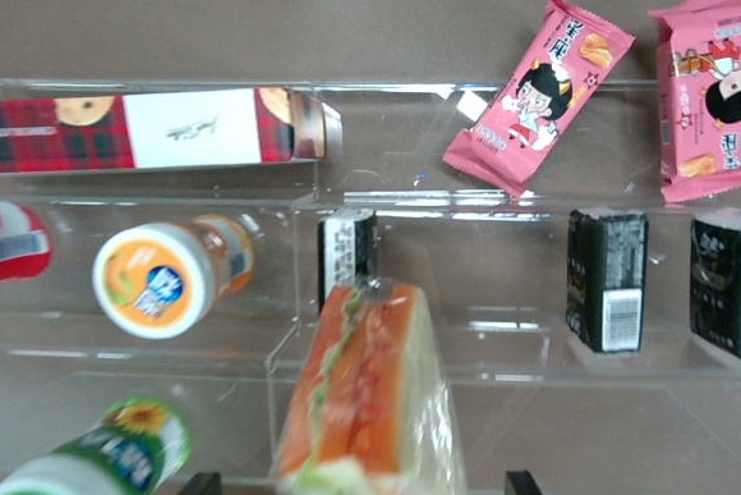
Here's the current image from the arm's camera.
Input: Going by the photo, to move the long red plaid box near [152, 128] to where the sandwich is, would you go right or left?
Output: right
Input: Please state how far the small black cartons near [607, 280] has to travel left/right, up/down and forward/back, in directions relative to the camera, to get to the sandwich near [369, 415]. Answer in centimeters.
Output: 11.8 left, then 5.2 down, then 7.9 back
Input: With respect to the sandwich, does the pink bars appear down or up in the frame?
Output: up
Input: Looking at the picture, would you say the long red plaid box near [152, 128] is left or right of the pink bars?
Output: left
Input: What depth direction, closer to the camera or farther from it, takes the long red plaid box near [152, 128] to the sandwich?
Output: closer
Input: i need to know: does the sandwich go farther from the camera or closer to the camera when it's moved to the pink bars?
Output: farther
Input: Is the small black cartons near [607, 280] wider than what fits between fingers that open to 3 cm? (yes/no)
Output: yes
